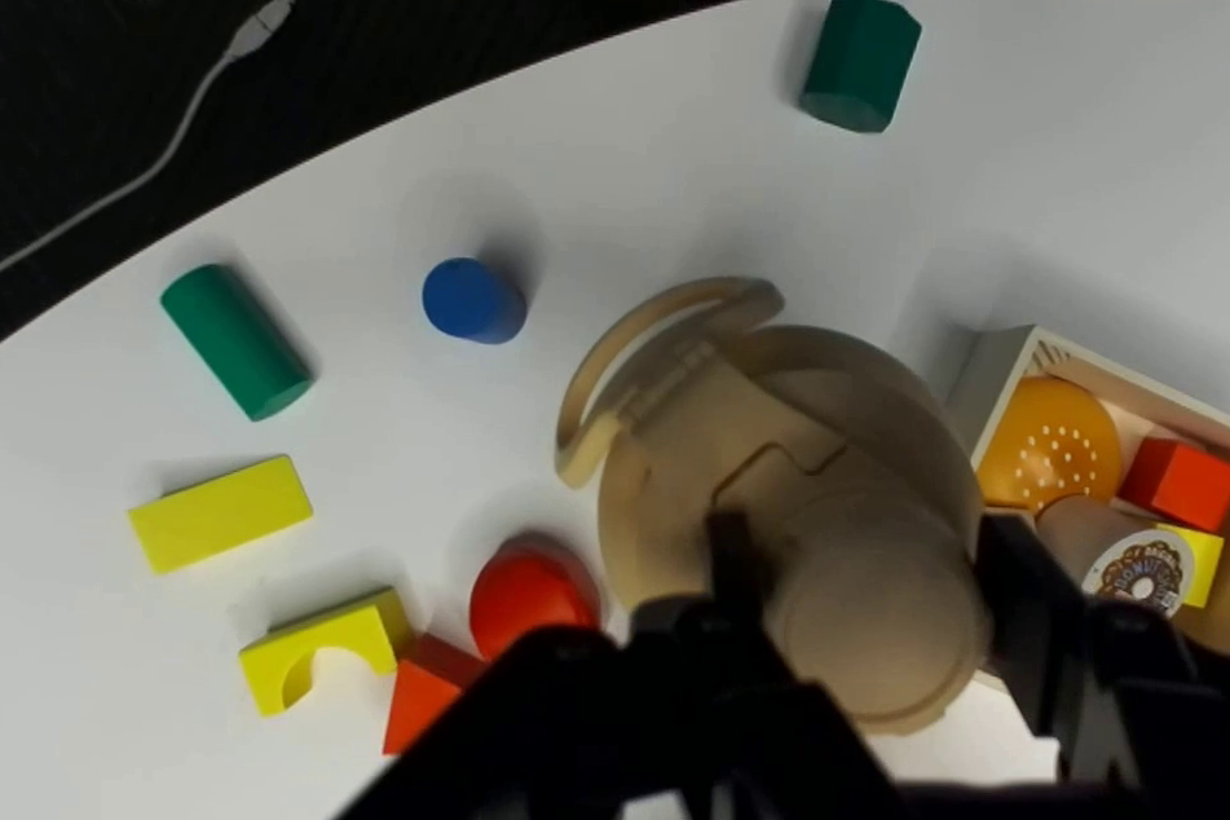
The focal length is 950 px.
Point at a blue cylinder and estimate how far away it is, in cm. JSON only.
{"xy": [474, 300], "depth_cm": 36.5}
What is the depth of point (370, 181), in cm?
42.2
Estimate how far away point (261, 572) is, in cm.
43.6
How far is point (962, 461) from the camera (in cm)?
17.8
